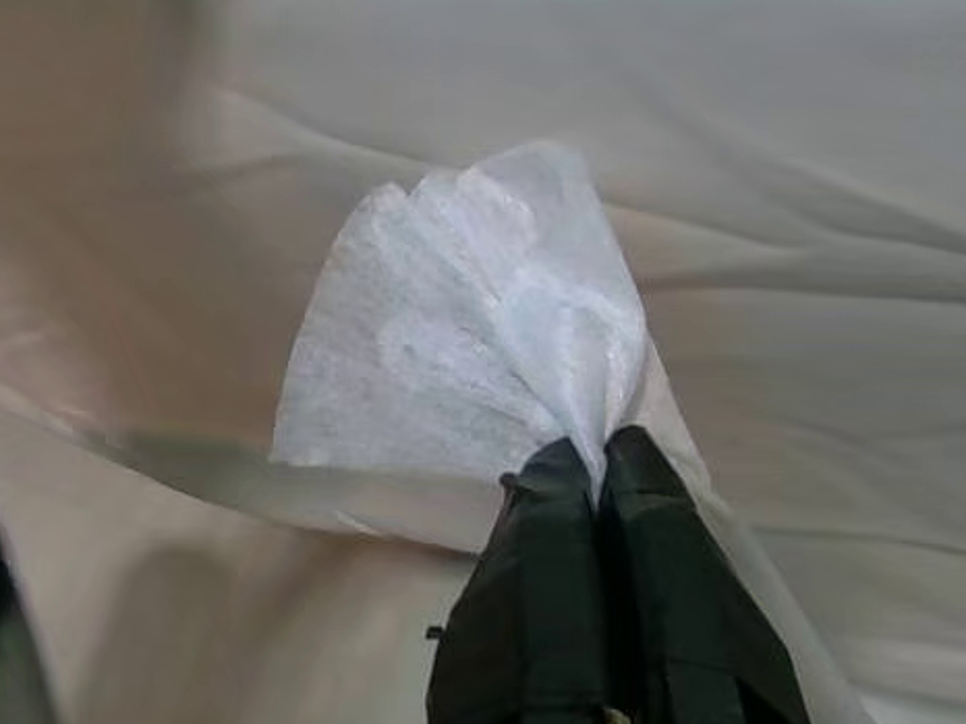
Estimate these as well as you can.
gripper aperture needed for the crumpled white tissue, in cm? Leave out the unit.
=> 4.4
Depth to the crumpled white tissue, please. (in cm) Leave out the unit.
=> 11.7
